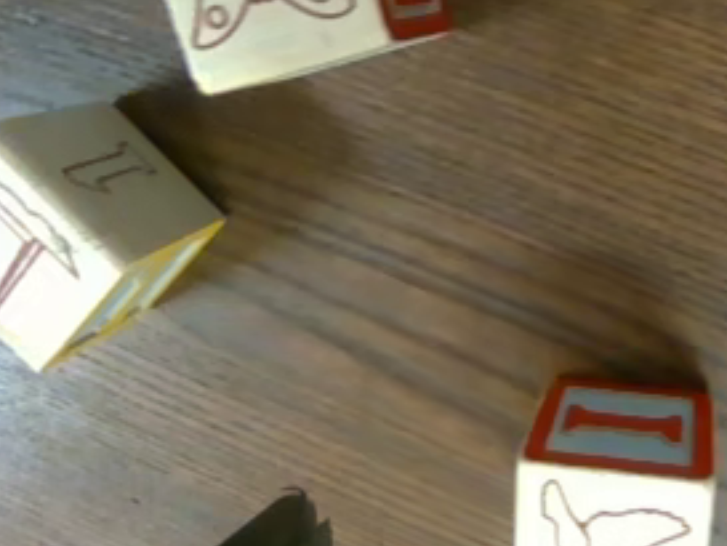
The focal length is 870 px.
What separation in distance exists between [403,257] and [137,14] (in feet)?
0.21

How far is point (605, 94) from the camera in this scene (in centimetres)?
13.7

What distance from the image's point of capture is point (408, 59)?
5.81 inches

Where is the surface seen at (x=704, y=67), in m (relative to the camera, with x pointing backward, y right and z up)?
(-0.129, 0.054, 0.033)

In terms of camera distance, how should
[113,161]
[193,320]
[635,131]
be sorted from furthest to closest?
1. [193,320]
2. [113,161]
3. [635,131]

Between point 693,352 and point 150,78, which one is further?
point 150,78

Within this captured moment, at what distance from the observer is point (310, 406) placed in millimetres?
177

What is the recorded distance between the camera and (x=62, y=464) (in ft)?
0.67

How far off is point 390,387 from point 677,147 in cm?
7.1

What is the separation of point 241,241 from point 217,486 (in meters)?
0.06

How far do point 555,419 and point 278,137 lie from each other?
0.07 metres

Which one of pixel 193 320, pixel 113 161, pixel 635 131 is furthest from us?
pixel 193 320

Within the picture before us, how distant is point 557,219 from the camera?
0.15m

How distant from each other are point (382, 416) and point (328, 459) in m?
0.02

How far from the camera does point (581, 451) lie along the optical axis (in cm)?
13.0

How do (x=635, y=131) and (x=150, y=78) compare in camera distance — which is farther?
(x=150, y=78)

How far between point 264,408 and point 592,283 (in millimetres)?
72

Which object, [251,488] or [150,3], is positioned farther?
[251,488]

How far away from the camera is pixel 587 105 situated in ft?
0.45

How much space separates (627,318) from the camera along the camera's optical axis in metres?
0.15

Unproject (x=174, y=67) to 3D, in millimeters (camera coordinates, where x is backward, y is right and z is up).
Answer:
(-165, -33, 37)

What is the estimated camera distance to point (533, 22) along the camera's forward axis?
0.14m

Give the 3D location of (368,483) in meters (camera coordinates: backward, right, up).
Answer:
(-0.177, 0.002, -0.042)
